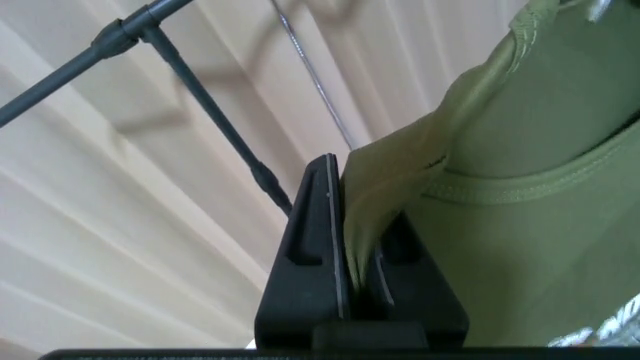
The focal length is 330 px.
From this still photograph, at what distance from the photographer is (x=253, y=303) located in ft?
3.78

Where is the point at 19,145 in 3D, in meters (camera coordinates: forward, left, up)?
(0.649, 0.590, 0.072)

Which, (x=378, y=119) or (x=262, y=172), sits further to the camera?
(x=378, y=119)

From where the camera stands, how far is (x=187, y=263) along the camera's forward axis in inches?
37.65

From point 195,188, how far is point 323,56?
42.6 cm

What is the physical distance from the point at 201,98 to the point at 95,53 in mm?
138

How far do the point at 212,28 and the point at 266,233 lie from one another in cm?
55.0

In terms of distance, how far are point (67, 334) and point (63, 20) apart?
99.4 centimetres

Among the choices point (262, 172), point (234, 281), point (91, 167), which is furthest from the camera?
point (234, 281)

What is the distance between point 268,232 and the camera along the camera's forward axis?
94.5 centimetres

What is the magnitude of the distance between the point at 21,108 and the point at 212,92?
294 mm

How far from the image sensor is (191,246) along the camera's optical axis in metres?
0.93

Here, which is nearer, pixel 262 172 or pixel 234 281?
pixel 262 172

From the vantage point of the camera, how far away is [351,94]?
672 mm

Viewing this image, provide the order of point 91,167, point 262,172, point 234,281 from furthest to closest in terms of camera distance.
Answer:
point 234,281 → point 91,167 → point 262,172

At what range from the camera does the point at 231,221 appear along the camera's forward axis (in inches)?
34.12

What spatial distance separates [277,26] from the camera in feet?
1.93

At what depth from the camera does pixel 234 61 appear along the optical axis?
0.66 meters

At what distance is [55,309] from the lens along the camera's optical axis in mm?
964

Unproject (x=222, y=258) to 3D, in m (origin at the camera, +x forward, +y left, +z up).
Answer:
(1.000, 0.287, -0.235)

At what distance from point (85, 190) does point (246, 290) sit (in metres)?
0.58

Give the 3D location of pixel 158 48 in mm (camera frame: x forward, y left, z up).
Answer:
(429, 208, 175)
